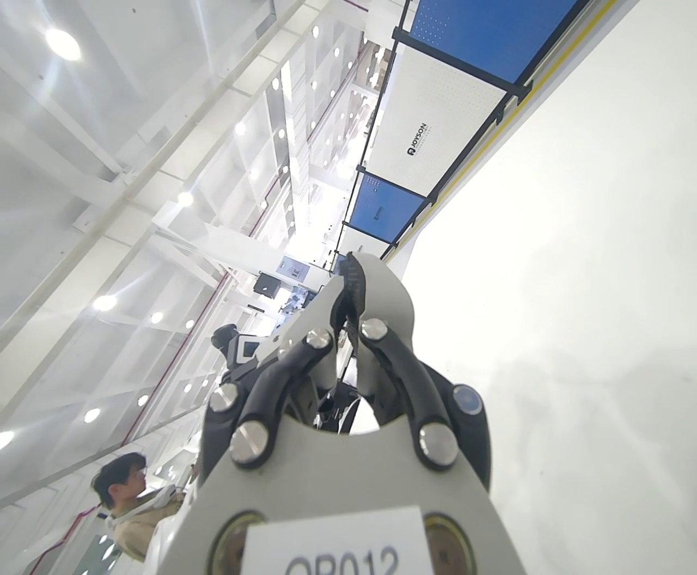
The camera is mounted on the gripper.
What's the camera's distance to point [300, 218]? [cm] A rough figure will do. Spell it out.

seven hundred eighty centimetres

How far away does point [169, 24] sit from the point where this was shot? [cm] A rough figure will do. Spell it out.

four hundred sixty-three centimetres

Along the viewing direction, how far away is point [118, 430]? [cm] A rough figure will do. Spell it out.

six hundred thirty-nine centimetres

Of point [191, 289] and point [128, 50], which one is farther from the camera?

point [191, 289]

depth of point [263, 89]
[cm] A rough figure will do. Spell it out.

five hundred eighty-five centimetres

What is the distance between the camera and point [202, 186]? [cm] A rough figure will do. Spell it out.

five hundred eighty-seven centimetres

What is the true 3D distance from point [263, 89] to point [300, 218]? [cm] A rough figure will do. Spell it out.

three hundred thirty-three centimetres

